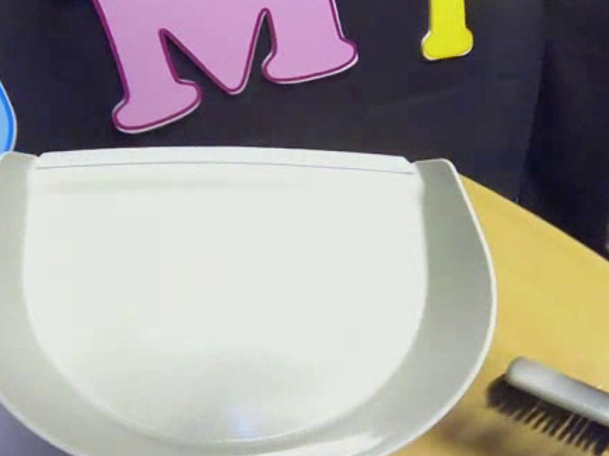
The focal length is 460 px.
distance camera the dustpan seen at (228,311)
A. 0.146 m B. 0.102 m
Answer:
A.
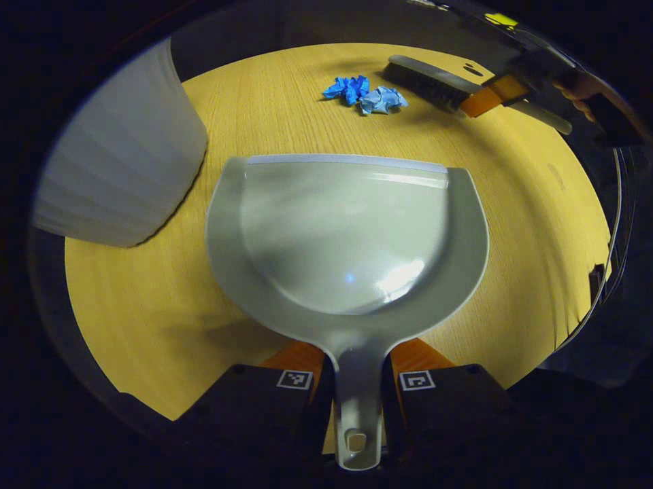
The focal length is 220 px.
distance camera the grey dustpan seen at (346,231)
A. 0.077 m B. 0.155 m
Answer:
B.
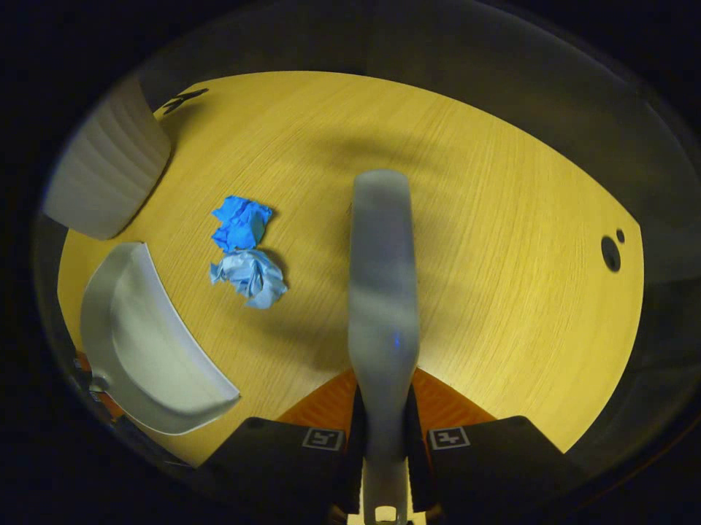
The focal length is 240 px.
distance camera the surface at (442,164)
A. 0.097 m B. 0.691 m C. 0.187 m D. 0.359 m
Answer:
C.
